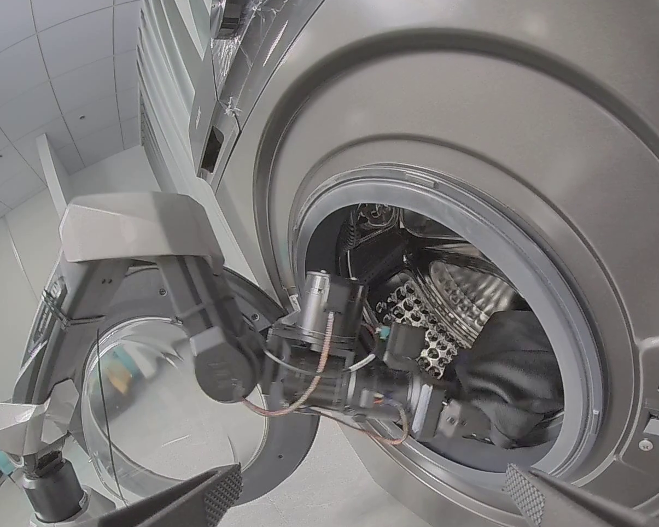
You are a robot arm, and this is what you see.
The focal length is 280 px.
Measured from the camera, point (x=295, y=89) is 19 cm away.
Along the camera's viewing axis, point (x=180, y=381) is 37 cm out.
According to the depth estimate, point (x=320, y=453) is 75 cm from the camera.
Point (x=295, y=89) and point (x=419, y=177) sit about 11 cm from each other.
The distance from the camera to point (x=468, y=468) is 22 cm.
